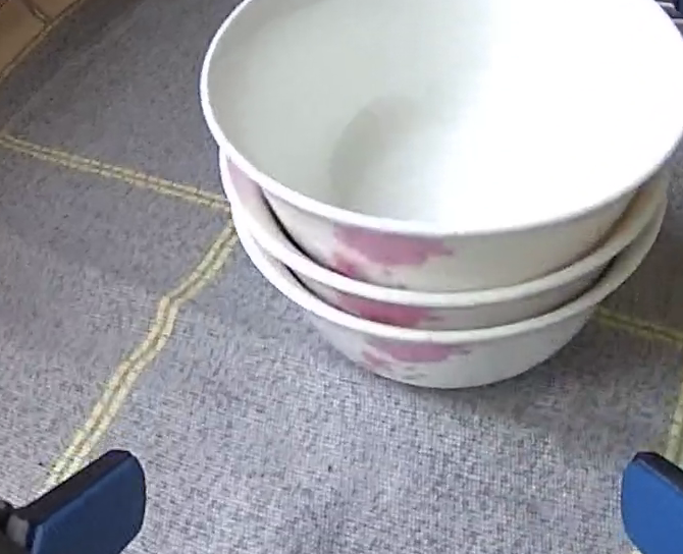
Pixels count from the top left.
(1) Say the depth of the spot at pixel (588, 243). Report lengths in mm. A rough figure will do. Just the number.
Solution: 146
(2) Of the spot at pixel (520, 236) and the spot at pixel (91, 454), which sits deeper in the scene?
Solution: spot at pixel (91, 454)
(3) what's the gap in depth from the spot at pixel (411, 278) to the spot at pixel (408, 396)
Report lengths in mm. A rough figure will do. Just the number.
Solution: 61
